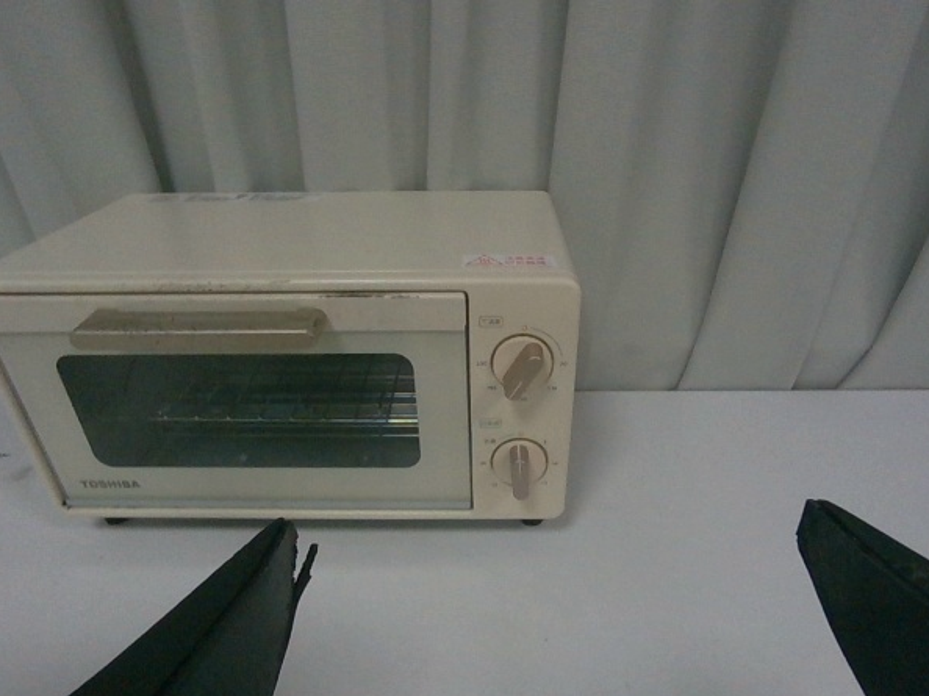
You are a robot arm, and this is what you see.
Q: From where this photo was taken, how far away is the beige bar handle seen at (157, 332), in cm? Tell me briefly.
A: Somewhere near 33 centimeters.
Q: So is the beige bar handle seen at (157, 332) left of the fingers, or right of them? Tell me briefly.
A: Hmm, left.
